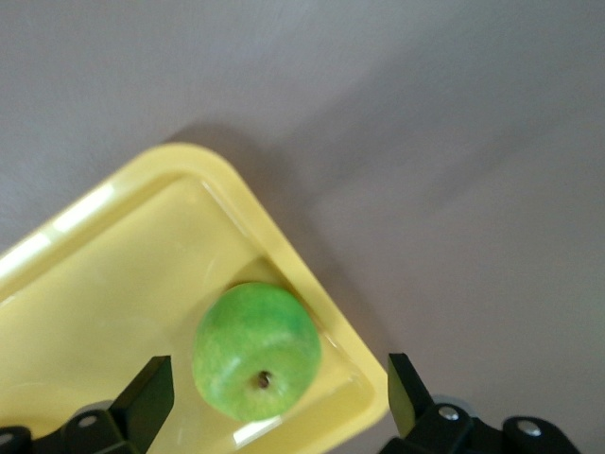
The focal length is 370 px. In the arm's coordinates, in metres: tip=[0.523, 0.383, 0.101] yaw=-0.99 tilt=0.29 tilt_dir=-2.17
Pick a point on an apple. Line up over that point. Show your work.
Apple: pixel (257, 349)
Spot straight below the gripper: (271, 261)
Offset right in the image: about -0.011 m
Offset up in the image: about -0.025 m
Image right, in the arm's axes = (cos(yaw), sin(yaw)) = (cos(-0.99), sin(-0.99)) = (0.549, -0.836)
Image up, in the arm's axes = (-sin(yaw), cos(yaw)) = (0.836, 0.549)
Move = offset right * image right + offset up * image up = -0.011 * (0.549, -0.836) + (-0.025) * (0.836, 0.549) = (-0.027, -0.005) m
New position = tip + move = (0.523, 0.383) + (-0.027, -0.005) = (0.496, 0.378) m
Distance to move = sqrt((-0.027)^2 + (-0.005)^2) = 0.027 m
Lined up before the move (within 0.02 m)? 0.027 >= 0.02, so no
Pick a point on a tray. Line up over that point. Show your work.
Tray: pixel (104, 293)
Spot straight below the gripper: (271, 261)
Offset right in the image: about -0.115 m
Offset up in the image: about -0.017 m
Image right, in the arm's axes = (cos(yaw), sin(yaw)) = (cos(-0.99), sin(-0.99)) = (0.549, -0.836)
Image up, in the arm's axes = (-sin(yaw), cos(yaw)) = (0.836, 0.549)
Move = offset right * image right + offset up * image up = -0.115 * (0.549, -0.836) + (-0.017) * (0.836, 0.549) = (-0.077, 0.087) m
New position = tip + move = (0.523, 0.383) + (-0.077, 0.087) = (0.446, 0.470) m
Distance to move = sqrt((-0.077)^2 + 0.087^2) = 0.116 m
Lined up before the move (within 0.02 m)? 0.116 >= 0.02, so no
